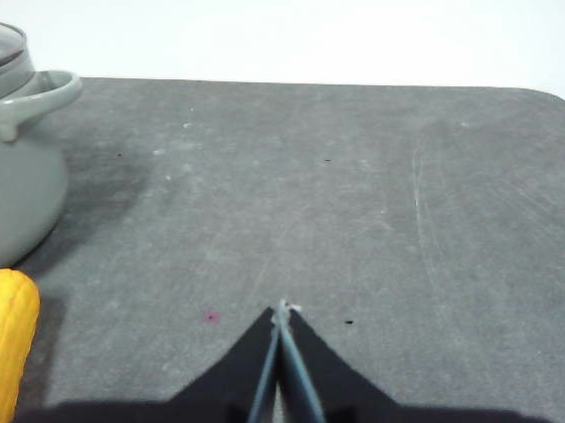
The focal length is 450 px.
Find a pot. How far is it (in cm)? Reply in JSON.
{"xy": [11, 168], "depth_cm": 28.8}
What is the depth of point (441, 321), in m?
0.295
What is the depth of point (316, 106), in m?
0.642
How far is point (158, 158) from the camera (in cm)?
48.8
